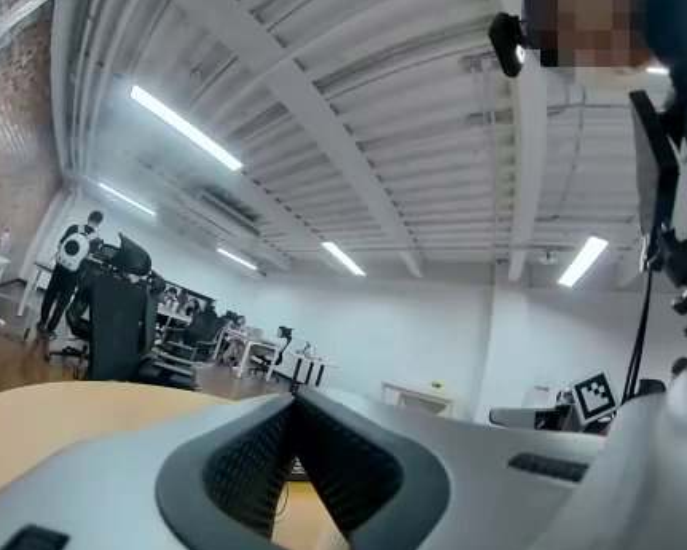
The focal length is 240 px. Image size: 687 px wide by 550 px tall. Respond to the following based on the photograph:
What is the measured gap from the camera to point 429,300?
397.3 cm

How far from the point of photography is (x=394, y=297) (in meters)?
4.212

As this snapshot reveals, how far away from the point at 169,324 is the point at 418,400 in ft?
14.088

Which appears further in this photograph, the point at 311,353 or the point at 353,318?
the point at 353,318

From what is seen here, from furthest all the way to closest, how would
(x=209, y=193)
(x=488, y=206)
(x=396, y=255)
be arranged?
(x=396, y=255) → (x=209, y=193) → (x=488, y=206)

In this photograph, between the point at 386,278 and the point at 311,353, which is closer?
the point at 311,353

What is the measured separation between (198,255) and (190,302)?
3.169 ft

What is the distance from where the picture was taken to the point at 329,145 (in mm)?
1953

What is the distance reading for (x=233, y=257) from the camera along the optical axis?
451.8 cm

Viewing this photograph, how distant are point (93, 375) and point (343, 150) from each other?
2.370 metres

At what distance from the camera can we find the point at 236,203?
3513 mm

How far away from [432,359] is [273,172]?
3.524m

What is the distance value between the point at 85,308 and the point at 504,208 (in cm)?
429.8

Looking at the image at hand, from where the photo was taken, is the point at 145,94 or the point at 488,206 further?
the point at 488,206

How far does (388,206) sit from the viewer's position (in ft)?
9.304

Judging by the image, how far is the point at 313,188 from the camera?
9.720 feet

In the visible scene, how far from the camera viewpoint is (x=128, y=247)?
0.869 meters

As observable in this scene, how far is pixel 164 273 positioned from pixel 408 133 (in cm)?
446.1

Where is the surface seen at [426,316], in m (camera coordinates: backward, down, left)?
(-3.901, 0.665, -1.357)

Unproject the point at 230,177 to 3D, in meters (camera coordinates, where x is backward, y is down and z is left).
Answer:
(-2.659, -1.240, 1.376)

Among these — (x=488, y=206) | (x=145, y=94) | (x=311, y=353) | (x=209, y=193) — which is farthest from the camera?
(x=311, y=353)

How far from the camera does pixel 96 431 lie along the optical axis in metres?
0.227

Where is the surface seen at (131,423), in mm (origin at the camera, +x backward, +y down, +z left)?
(-307, 296, 397)
